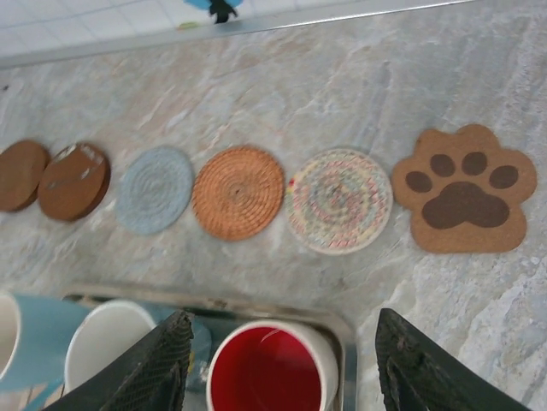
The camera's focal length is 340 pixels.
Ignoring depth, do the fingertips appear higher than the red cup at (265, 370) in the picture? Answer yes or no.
yes

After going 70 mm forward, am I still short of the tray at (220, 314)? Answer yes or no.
yes

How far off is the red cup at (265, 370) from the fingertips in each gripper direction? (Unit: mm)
14 mm to the left, then 190 mm down, then 133 mm forward

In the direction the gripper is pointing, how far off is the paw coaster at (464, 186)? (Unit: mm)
206 mm

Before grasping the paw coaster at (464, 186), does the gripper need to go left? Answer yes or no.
no

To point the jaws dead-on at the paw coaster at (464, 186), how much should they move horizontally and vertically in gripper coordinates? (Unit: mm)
163 mm to the right, then 41 mm down

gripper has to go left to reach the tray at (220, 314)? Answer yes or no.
yes

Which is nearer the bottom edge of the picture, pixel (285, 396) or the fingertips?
pixel (285, 396)

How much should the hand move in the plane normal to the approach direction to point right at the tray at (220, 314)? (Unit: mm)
59 mm to the left, then 165 mm down

